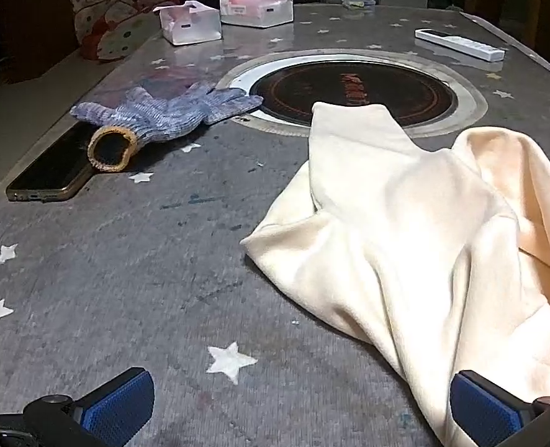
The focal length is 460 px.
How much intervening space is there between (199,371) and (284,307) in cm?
5.8

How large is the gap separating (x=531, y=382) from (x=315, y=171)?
8.30 inches

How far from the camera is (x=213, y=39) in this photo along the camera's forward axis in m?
0.742

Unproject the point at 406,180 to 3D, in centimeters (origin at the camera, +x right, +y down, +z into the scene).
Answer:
(8.2, -2.7, 28.1)

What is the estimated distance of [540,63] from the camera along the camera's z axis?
63.8cm

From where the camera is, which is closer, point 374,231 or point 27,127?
point 374,231

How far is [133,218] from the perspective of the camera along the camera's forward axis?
12.59 inches

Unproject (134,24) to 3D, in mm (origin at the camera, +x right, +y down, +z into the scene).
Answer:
(-1052, -1487, 3098)

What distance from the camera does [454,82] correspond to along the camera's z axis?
528 millimetres

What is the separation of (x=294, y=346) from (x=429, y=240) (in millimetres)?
92

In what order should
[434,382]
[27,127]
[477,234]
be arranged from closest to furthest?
[434,382] → [477,234] → [27,127]

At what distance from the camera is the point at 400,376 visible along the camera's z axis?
0.200 meters

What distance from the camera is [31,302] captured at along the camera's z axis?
255 millimetres

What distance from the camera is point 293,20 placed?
0.841m

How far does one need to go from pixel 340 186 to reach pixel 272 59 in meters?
0.382

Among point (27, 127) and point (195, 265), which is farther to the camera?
point (27, 127)

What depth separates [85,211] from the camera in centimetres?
33.4

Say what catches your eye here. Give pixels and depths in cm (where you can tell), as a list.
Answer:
- white remote (459, 44): 63.9 cm
- grey star-patterned table (83, 297): 25.7 cm
- cream sweatshirt (455, 252): 22.3 cm
- phone (55, 168): 38.0 cm
- knitted glove (157, 115)
- round inset hob (353, 90): 51.7 cm
